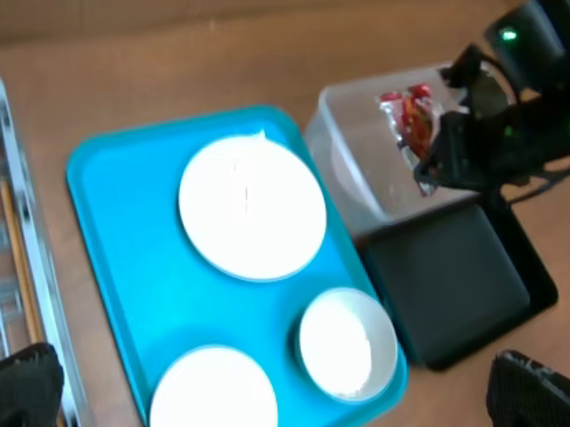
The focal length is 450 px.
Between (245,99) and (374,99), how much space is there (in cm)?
18.2

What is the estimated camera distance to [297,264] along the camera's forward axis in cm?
53.7

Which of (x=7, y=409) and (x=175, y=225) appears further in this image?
(x=175, y=225)

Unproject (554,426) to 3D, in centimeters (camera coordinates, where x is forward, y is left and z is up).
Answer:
(7.5, -4.5, -3.6)

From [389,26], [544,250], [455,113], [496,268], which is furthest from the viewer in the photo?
[389,26]

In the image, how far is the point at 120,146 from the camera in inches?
20.77

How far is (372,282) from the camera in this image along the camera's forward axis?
580 mm

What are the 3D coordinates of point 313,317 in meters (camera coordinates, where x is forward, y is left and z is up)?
(0.523, -0.033, -0.122)

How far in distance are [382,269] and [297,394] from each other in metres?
0.198

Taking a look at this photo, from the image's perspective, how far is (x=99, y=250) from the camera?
0.473 m

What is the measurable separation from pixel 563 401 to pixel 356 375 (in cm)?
46.6

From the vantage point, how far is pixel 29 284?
1.394 ft

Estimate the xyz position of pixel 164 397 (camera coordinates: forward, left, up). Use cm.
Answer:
(41.0, 11.2, -17.0)

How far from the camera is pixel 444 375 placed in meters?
0.570

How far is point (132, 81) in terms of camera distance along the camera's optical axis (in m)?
0.574

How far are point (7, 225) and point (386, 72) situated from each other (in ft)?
1.970

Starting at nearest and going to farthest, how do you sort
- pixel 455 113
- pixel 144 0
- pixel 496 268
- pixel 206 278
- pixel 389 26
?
pixel 455 113
pixel 206 278
pixel 144 0
pixel 496 268
pixel 389 26

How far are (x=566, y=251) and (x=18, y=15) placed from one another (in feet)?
2.811

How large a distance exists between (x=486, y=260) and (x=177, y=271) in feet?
1.485

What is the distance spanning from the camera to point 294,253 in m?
0.546

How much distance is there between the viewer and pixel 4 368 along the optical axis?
0.252 ft

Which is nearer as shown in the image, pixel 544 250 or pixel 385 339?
pixel 385 339

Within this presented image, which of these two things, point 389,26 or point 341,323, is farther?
point 389,26
